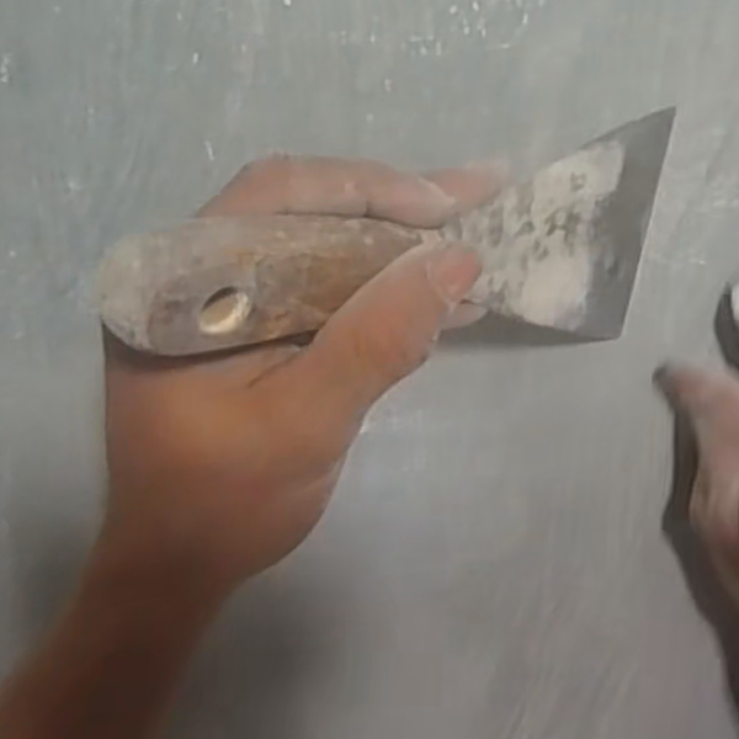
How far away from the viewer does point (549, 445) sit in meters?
0.311

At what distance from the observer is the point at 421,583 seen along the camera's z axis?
337mm

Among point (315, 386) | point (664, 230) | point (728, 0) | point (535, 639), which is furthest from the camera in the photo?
point (535, 639)

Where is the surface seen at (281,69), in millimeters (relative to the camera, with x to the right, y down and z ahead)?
(-27, -91, 270)

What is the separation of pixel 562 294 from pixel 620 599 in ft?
0.440

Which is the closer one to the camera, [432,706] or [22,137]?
[22,137]

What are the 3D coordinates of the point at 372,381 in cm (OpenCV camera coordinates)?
(0.1, 0.3, 19.5)

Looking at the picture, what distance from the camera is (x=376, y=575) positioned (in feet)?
1.106

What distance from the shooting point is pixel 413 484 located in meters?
0.321

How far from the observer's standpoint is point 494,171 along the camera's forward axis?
219 millimetres

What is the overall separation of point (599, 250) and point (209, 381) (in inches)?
5.09

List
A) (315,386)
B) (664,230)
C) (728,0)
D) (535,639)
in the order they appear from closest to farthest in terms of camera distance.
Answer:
(315,386) → (728,0) → (664,230) → (535,639)

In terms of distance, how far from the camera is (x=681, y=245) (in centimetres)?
28.2

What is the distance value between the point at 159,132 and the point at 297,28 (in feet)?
0.178

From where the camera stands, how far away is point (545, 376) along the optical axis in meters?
0.301

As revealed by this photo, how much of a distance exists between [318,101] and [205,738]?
0.258 metres

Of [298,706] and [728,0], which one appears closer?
[728,0]

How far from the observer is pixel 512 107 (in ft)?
0.879

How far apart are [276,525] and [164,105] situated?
0.141 metres

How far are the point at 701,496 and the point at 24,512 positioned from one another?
0.244 metres

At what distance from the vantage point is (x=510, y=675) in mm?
352

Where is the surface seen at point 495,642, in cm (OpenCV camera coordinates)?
(4.8, 10.4, 34.6)

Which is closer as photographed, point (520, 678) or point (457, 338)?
point (457, 338)
